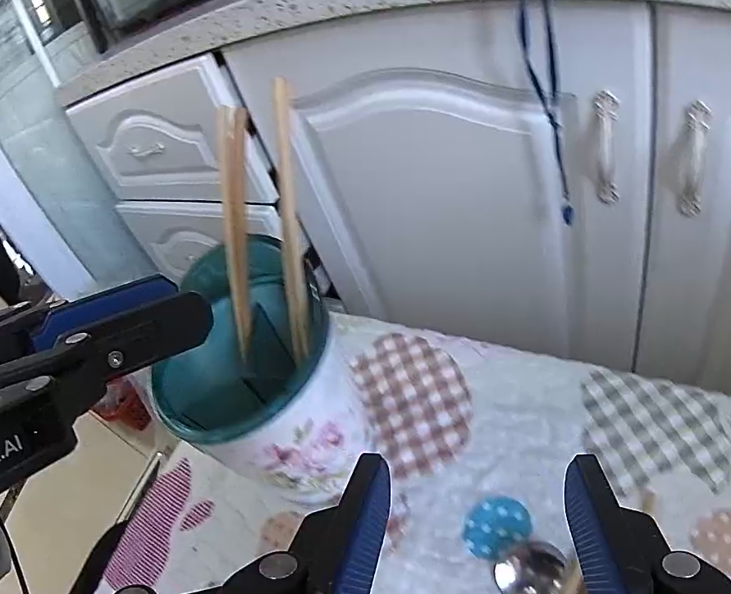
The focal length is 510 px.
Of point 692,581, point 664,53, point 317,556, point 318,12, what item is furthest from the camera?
point 318,12

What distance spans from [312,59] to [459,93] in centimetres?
15.2

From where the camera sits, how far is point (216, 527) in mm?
338

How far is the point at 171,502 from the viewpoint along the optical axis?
36.7 centimetres

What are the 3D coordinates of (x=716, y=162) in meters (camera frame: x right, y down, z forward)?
(0.265, -0.113, 0.314)

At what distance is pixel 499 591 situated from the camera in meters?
0.245

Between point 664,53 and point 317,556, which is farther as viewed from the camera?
point 664,53

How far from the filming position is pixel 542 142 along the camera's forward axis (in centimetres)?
40.0

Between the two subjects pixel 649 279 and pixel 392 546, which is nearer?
pixel 392 546

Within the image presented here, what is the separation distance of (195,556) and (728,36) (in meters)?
0.525

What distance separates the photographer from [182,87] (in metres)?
0.553

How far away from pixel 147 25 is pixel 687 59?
80.0 centimetres

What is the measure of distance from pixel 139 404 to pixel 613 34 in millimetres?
1227

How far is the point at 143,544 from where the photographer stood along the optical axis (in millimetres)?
347

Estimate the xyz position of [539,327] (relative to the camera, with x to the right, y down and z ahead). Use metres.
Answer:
(0.211, 0.037, 0.590)

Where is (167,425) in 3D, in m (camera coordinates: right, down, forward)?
(-0.114, 0.068, 0.264)

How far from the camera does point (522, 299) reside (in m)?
0.568

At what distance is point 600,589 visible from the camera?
73 millimetres

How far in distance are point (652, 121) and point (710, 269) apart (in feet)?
0.535

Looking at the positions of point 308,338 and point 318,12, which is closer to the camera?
point 308,338

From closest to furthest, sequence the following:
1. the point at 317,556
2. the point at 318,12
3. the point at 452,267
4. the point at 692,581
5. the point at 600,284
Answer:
the point at 692,581 < the point at 317,556 < the point at 318,12 < the point at 600,284 < the point at 452,267

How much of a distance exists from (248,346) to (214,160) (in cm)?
40.0

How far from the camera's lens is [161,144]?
676 mm
